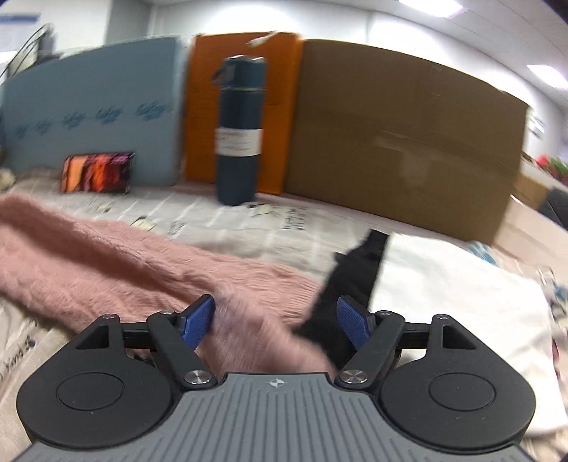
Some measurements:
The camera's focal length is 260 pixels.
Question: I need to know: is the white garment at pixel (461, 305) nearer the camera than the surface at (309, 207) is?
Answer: Yes.

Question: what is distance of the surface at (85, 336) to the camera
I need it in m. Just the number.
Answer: 0.068

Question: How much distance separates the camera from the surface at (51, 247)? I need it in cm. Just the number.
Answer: 17.2

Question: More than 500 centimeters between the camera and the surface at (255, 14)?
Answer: No.

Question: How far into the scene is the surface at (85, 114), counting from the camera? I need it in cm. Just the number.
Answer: 35.5

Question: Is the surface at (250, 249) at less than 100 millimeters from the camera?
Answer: No.

